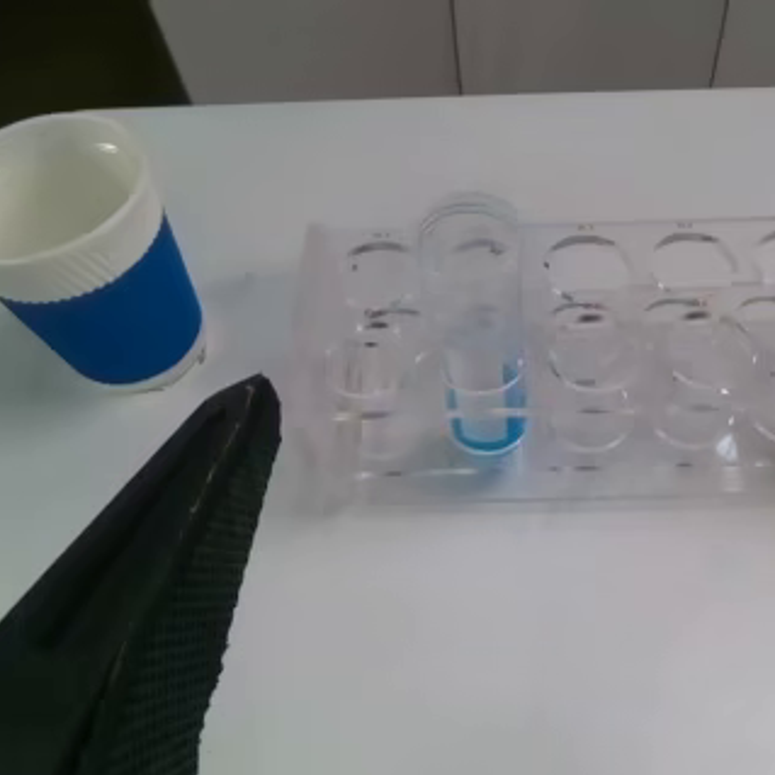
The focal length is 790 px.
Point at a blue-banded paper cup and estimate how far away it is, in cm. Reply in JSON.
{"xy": [40, 215], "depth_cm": 28.3}
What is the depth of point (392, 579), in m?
0.288
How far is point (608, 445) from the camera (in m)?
0.293
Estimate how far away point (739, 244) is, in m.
0.277
